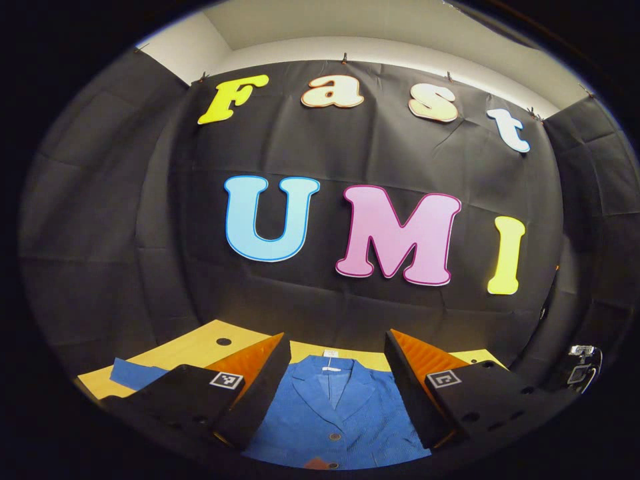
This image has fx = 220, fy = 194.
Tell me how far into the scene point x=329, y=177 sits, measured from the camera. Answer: I'd estimate 655 mm.
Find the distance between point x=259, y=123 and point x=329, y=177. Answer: I get 398 mm.
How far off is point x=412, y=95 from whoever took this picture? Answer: About 581 mm from the camera.
